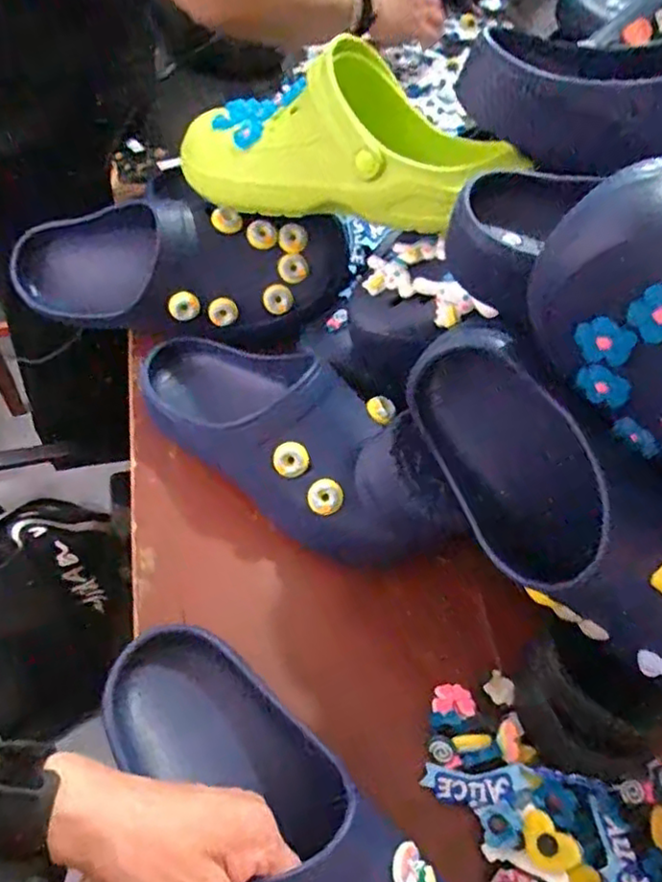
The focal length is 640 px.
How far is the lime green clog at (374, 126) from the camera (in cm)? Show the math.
Endpoints: (186, 130), (534, 168)
Real span ~ 26.2 cm
Span in pixels = sqrt((534 - 186)**2 + (168 - 130)**2) = 350 px
Depth = focal length * real span / span in pixels = 640 * 26.2 / 350 = 47.9 cm
